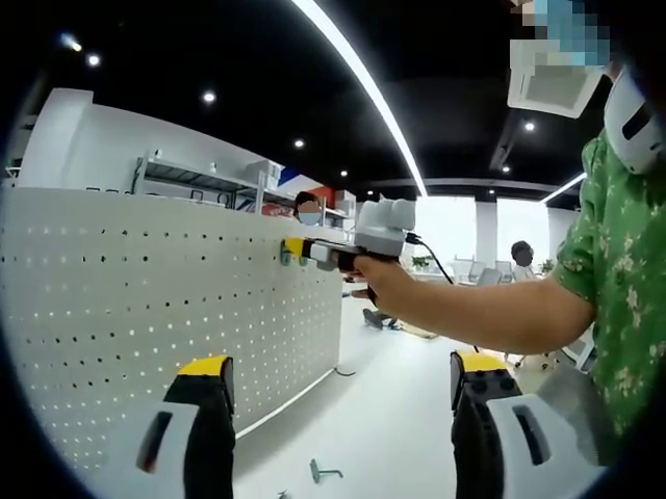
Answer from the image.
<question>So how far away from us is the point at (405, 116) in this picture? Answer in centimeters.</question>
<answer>259.2 cm</answer>
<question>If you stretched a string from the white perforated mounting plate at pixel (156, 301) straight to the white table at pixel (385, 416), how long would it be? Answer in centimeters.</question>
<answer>43.3 cm</answer>
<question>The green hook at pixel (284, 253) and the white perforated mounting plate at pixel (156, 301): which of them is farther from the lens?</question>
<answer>the green hook</answer>
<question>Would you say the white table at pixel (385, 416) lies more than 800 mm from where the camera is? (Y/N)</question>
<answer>N</answer>
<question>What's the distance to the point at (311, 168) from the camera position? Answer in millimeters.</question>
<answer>4389 mm</answer>
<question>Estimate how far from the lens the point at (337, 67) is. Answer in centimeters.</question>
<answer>169.0 cm</answer>
